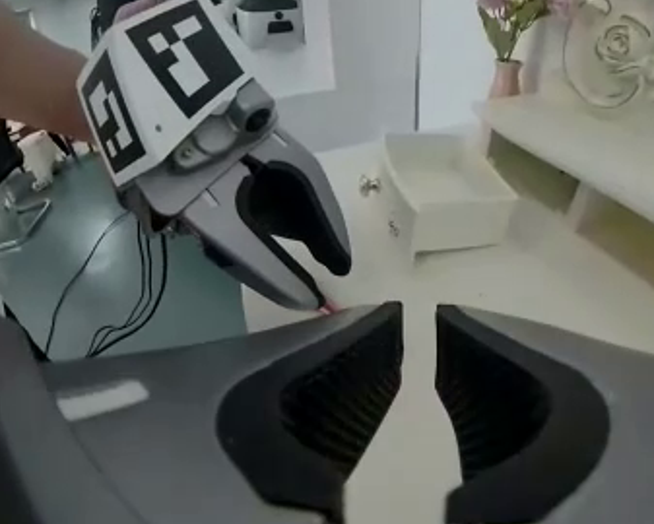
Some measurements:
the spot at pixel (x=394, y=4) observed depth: 54 cm
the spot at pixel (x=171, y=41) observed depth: 12 cm
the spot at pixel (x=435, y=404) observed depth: 19 cm
